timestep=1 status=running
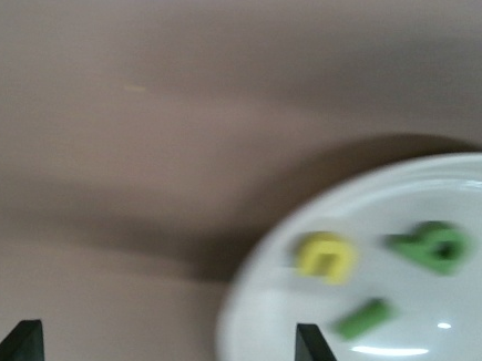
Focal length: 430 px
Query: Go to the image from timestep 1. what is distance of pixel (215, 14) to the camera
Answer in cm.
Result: 16.7
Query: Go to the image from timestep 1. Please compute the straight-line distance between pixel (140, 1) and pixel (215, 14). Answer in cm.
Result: 3.0
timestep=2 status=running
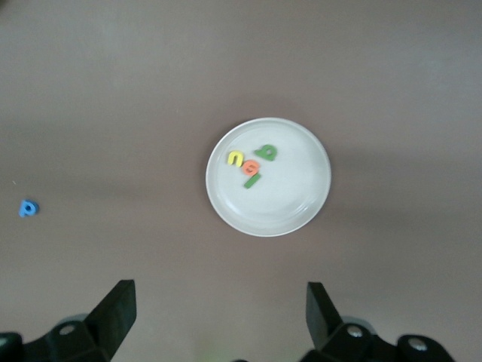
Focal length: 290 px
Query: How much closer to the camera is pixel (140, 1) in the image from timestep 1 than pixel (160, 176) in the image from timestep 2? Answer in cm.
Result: 33.3
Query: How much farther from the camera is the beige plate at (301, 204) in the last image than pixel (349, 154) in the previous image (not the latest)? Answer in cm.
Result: 29.5
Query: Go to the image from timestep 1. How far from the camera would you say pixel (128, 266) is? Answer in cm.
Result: 22.1
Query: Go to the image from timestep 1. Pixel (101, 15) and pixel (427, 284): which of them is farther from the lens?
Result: pixel (427, 284)
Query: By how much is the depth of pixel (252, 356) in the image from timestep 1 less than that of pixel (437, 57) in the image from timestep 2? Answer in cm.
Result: 18.5
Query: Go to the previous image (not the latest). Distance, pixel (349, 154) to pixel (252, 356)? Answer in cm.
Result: 12.3
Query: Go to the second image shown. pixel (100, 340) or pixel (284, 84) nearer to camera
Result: pixel (100, 340)
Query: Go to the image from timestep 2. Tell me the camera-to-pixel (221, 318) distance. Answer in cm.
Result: 58.2
